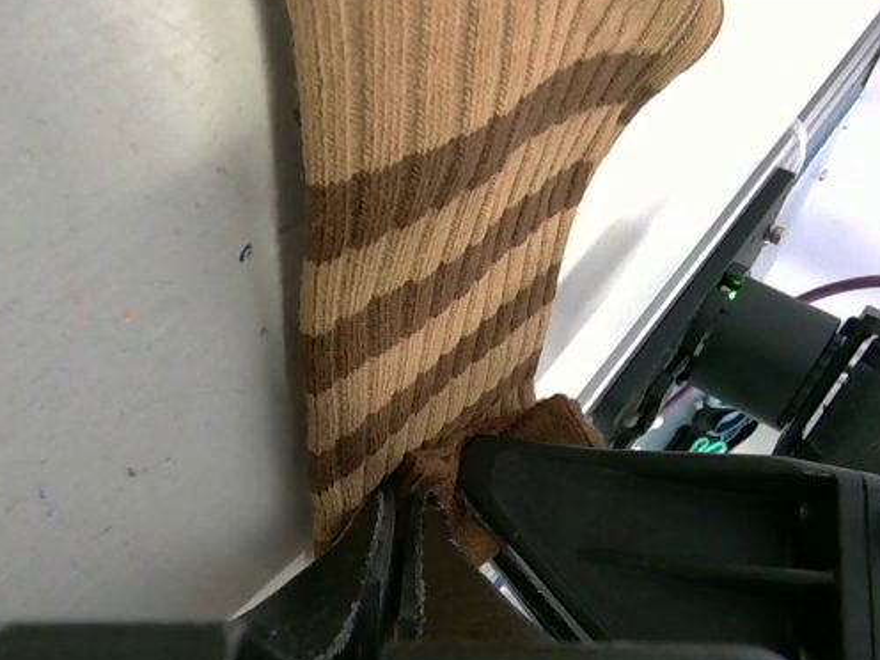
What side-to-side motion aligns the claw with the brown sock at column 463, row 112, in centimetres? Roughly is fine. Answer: 1 cm to the right
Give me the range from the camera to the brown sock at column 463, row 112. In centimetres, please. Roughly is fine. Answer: about 9 cm
